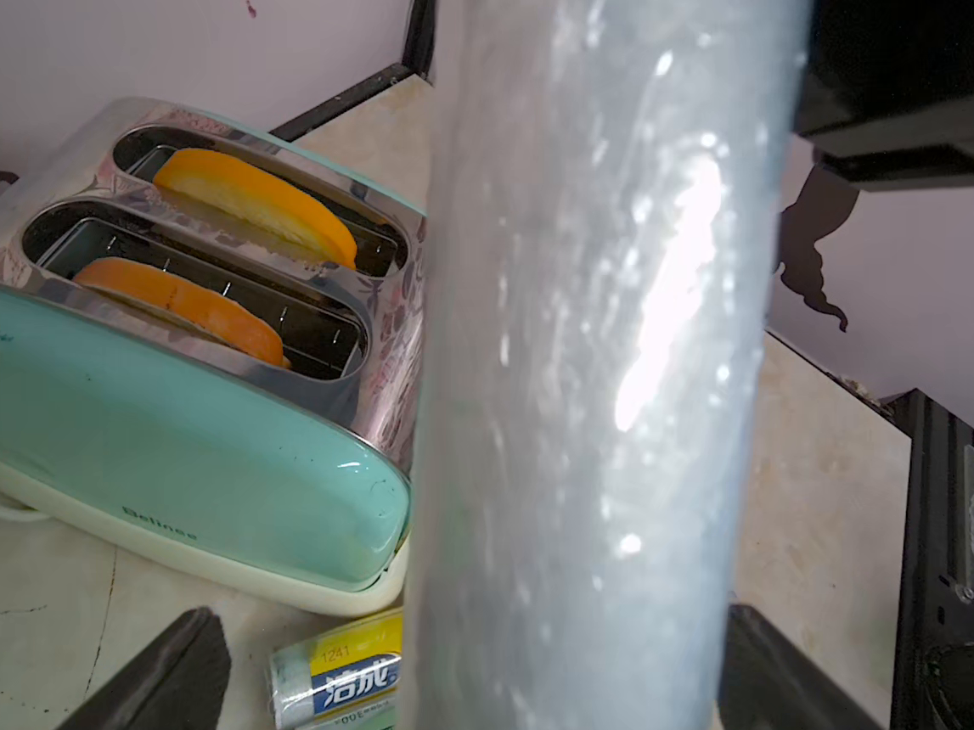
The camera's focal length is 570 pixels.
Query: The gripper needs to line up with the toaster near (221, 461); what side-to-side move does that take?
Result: Left 4.1 in
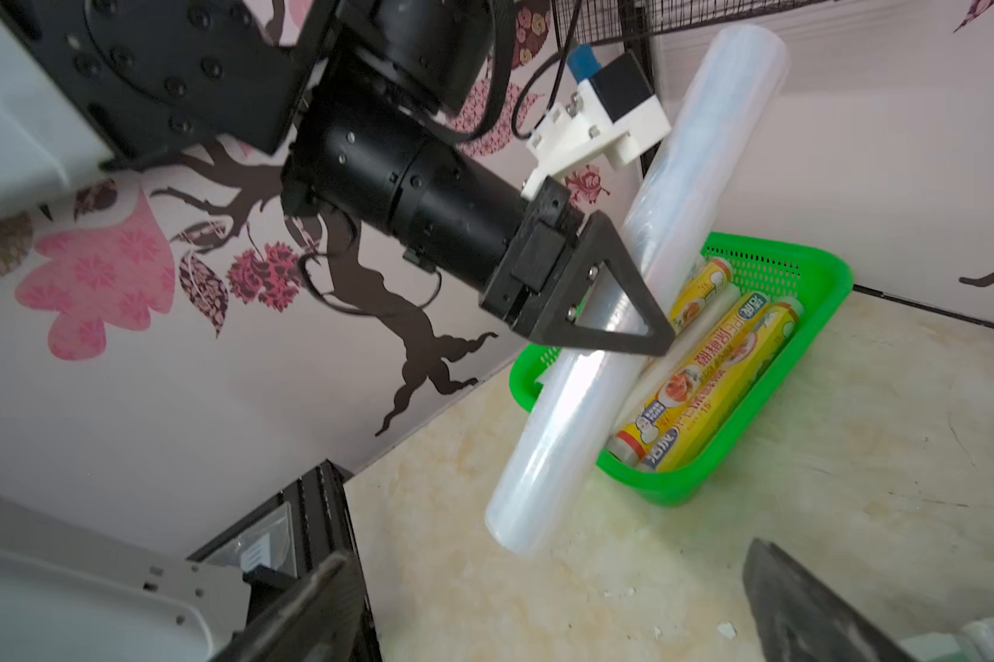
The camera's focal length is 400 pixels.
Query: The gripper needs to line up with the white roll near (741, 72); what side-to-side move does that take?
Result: Right 4.0 in
